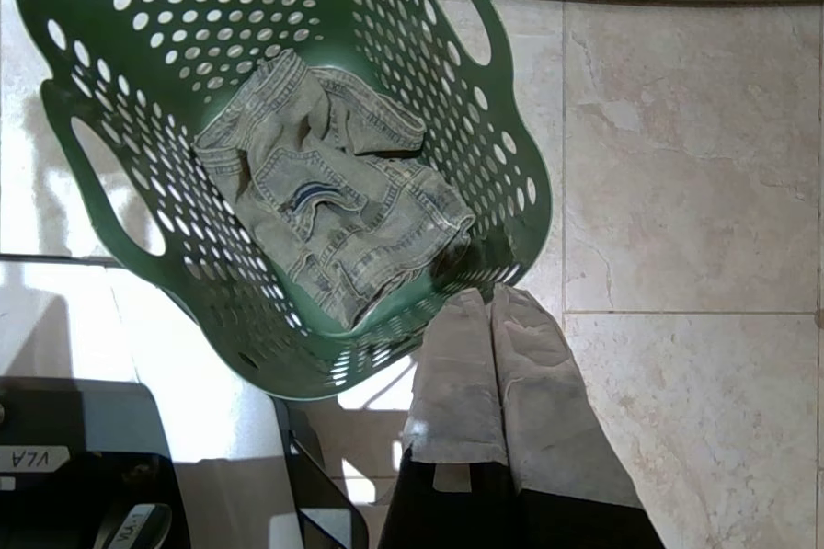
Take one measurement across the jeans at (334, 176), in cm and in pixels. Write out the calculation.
True size ≈ 31.0 cm
Edge pixels: (252, 75), (414, 275)
Apparent size = √((414 - 252)² + (275 - 75)²) = 257 px
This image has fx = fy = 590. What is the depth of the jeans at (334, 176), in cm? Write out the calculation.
Depth = focal length × true size / apparent size = 590 × 31.0 / 257 = 71.2 cm
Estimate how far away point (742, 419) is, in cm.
77.9
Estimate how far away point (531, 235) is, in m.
0.449
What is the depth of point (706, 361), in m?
0.773
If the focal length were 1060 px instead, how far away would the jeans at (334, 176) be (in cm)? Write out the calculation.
Depth = focal length × true size / apparent size = 1060 × 31.0 / 257 = 127.9 cm
